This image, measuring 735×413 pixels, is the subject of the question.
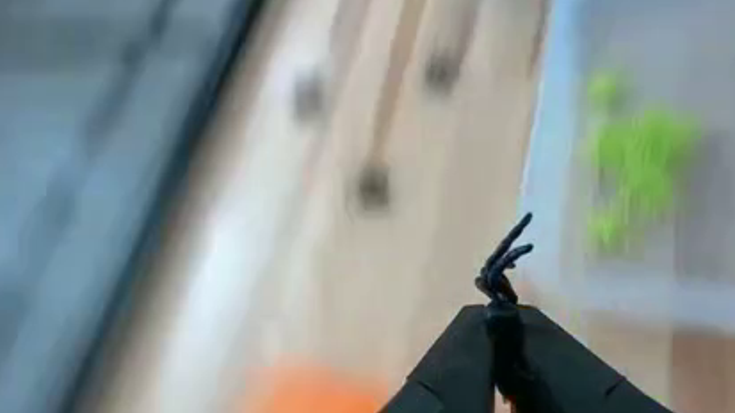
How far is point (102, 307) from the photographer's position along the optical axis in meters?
0.381

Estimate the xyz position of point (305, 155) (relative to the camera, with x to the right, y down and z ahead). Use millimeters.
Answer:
(-40, -34, 401)

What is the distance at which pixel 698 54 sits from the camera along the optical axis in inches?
12.62

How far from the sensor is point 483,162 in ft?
1.130

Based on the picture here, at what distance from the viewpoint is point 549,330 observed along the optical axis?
8.7 cm

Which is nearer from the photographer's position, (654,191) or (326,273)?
(654,191)

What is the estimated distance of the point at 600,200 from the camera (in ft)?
0.986

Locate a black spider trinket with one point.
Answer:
(502, 260)

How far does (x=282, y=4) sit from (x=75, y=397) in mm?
324

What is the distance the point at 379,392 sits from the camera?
0.299 metres

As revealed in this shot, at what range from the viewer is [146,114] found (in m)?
1.853

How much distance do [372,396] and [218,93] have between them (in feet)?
0.878

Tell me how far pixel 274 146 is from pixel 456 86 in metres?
0.132

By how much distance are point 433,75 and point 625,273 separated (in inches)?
7.44

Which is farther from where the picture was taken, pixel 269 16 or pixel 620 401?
pixel 269 16

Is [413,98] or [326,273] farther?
[413,98]

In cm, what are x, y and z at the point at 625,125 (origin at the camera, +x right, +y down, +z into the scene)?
(14.8, -4.7, 31.6)

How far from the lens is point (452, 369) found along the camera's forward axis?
0.074m
